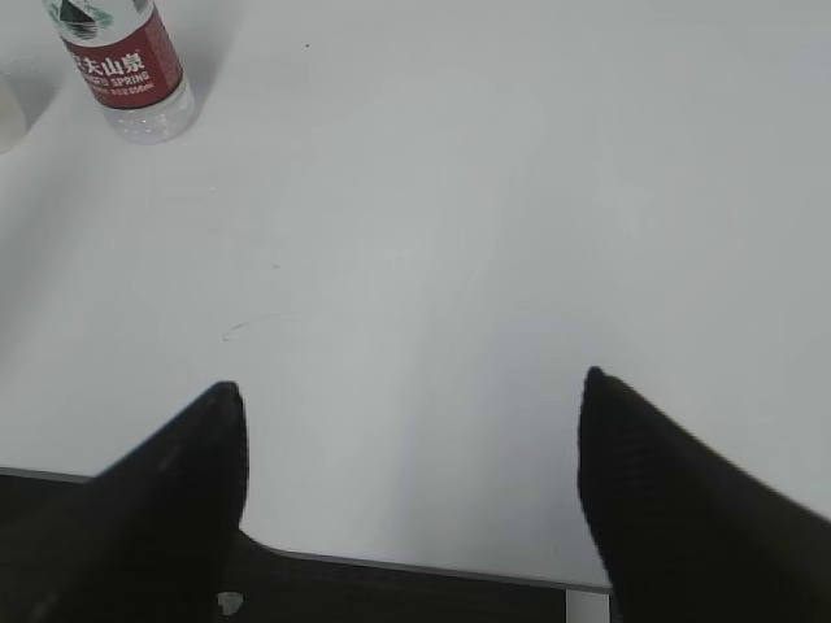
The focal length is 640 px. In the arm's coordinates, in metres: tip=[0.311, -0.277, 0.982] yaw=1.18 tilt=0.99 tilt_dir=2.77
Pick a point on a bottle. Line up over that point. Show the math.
Bottle: at (122, 72)
Spot straight below the gripper: (418, 581)
Gap right in the picture ≈ -0.181 m
Gap up in the picture ≈ 0.291 m
Picture right, in the arm's axes = (cos(yaw), sin(yaw)) = (cos(1.18), sin(1.18)) = (0.381, 0.925)
Picture up, in the arm's axes = (-sin(yaw), cos(yaw)) = (-0.925, 0.381)
Move = gap right × picture right + gap up × picture up = -0.181 × (0.381, 0.925) + 0.291 × (-0.925, 0.381) = (-0.338, -0.057) m
Target = tip + move = (0.311, -0.277) + (-0.338, -0.057) = (-0.027, -0.334) m
Distance to move = √((-0.338)² + (-0.057)²) = 0.343 m
Lined up already (within 0.02 m)? 0.343 ≥ 0.02, so no
